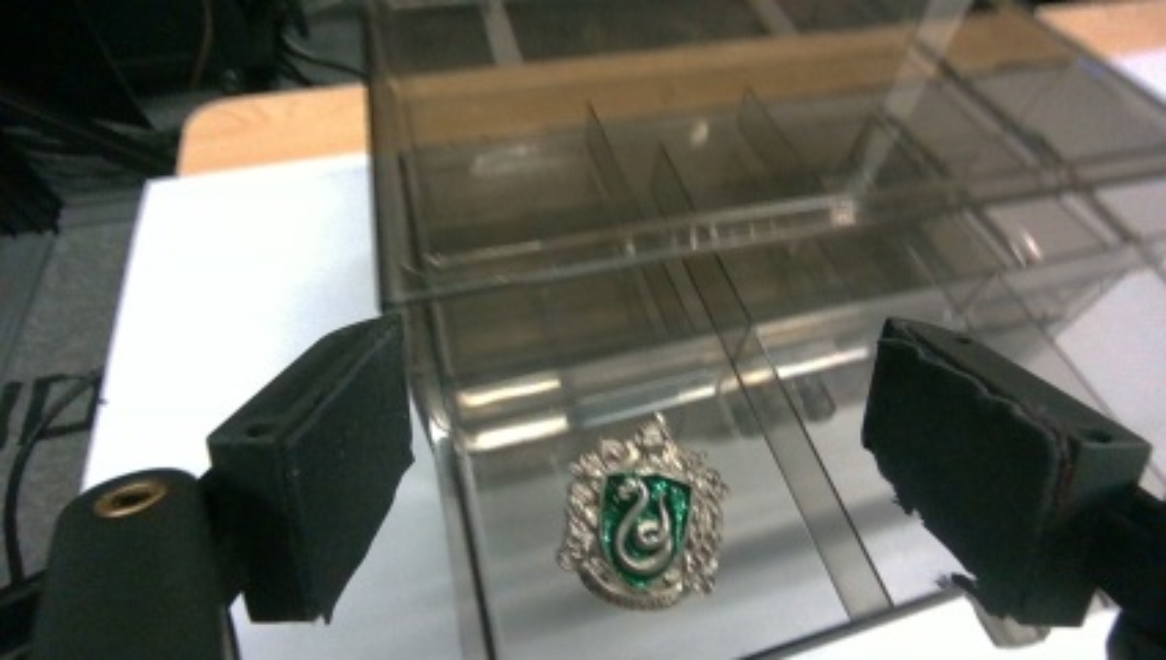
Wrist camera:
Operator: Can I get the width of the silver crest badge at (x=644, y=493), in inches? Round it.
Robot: approximately 1 inch
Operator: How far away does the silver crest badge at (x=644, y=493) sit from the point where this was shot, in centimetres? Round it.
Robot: approximately 11 centimetres
